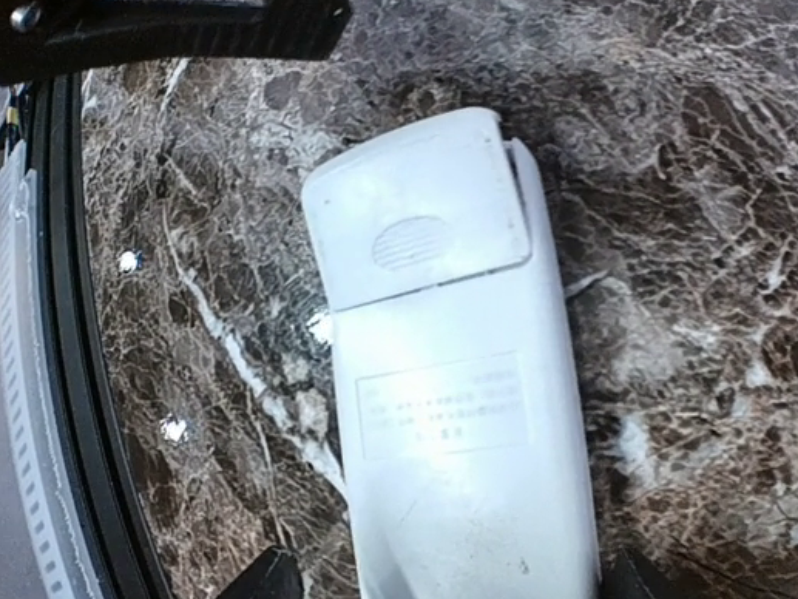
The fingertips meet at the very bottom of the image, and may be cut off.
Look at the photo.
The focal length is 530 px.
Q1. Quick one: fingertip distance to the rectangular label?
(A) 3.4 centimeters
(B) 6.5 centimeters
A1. (A) 3.4 centimeters

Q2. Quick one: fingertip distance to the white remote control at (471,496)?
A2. 1.7 centimeters

